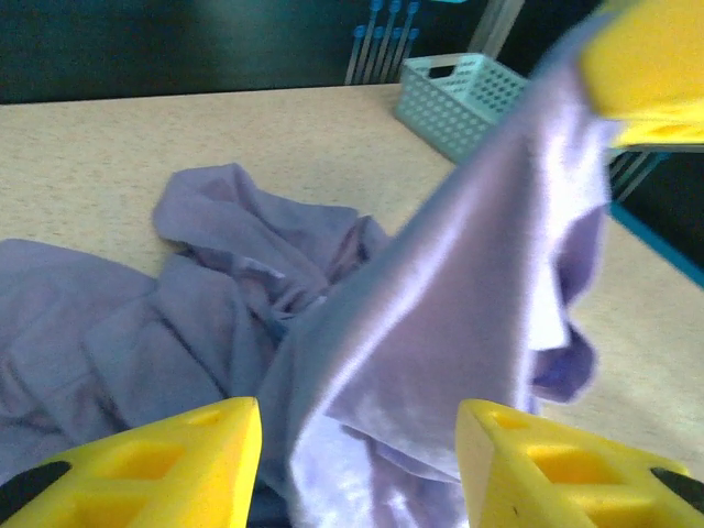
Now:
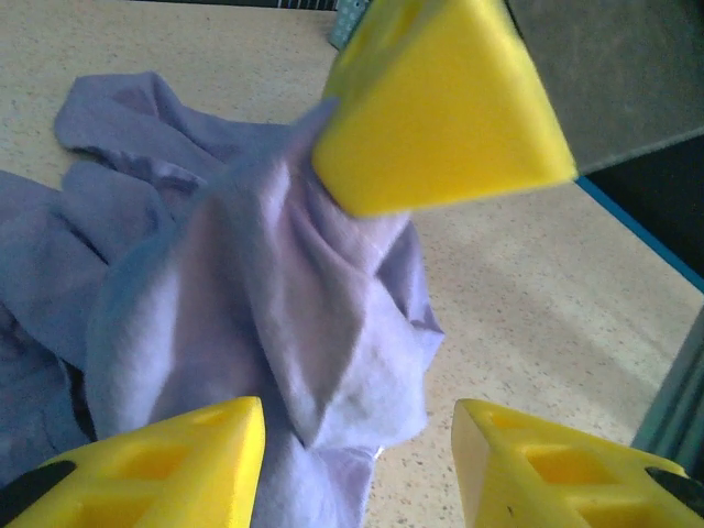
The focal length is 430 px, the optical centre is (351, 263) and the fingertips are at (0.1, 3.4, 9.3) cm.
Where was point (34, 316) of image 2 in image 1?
[132, 405]
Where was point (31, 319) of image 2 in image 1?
[129, 407]
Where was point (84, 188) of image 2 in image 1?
[175, 279]
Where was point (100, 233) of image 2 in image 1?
[188, 325]
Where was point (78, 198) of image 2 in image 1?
[170, 289]
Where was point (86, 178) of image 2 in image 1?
[177, 269]
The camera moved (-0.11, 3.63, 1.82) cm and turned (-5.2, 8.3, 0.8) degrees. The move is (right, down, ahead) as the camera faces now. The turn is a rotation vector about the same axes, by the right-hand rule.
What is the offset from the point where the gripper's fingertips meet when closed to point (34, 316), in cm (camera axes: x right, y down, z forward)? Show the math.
Match in image 1: (132, 405)
Lens distortion: small
Without the rotation = (132, 405) rotated by (5.2, -8.3, -0.8) degrees = (56, 377)
Shift in y = 377 - 316 = 61 px
Pixels from centre = 377 - 263 = 114 px
Depth = (focal length · move down - pixels from centre · move ahead) / shift = (430 · 3.63 - 114 · 1.82) / 61 = (1560.9 - 207.48) / 61 = 1353.42 / 61 = 22.2 cm
Right of the camera ≈ -16.7 cm
Down from the camera ≈ 2.8 cm
Offset = (right, down, depth) - fingertips = (-16.7, 2.8, 22.2) - (0.1, 3.4, 9.3) = (-16.8, -0.6, 12.9) cm
Would the fingertips close on that exact spot? no
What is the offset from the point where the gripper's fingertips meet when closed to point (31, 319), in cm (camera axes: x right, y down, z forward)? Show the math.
Match in image 1: (129, 407)
Lens distortion: small
Without the rotation = (129, 407) rotated by (5.2, -8.3, -0.8) degrees = (53, 379)
Shift in y = 379 - 319 = 60 px
Pixels from centre = 379 - 263 = 116 px
Depth = (focal length · move down - pixels from centre · move ahead) / shift = (430 · 3.63 - 116 · 1.82) / 60 = (1560.9 - 211.12) / 60 = 1349.78 / 60 = 22.5 cm
Right of the camera ≈ -17.0 cm
Down from the camera ≈ 3.0 cm
Offset = (right, down, depth) - fingertips = (-17.0, 3.0, 22.5) - (0.1, 3.4, 9.3) = (-17.1, -0.4, 13.2) cm
Would the fingertips close on that exact spot? no
